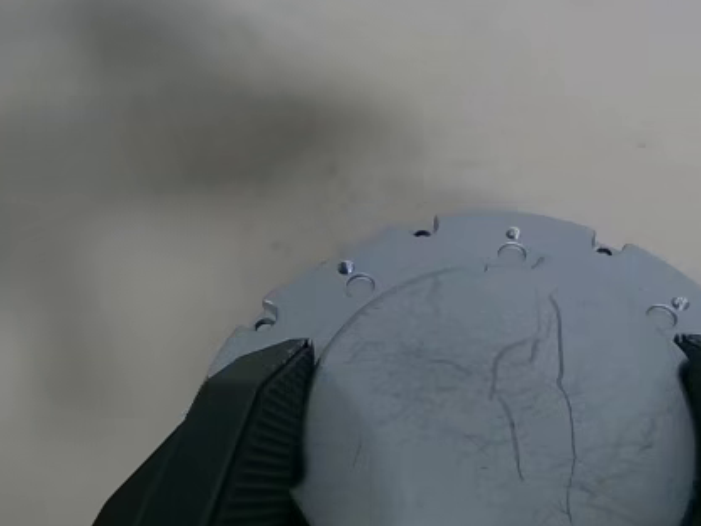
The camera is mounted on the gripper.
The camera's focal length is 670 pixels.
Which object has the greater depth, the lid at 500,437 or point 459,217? point 459,217
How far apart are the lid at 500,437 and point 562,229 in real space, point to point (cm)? approx. 4.2 centimetres
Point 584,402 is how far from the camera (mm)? approx. 86 millimetres
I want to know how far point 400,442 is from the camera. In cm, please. approx. 8.5 centimetres
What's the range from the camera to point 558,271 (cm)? approx. 10.0 centimetres
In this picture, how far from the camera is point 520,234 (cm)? approx. 10.8 centimetres
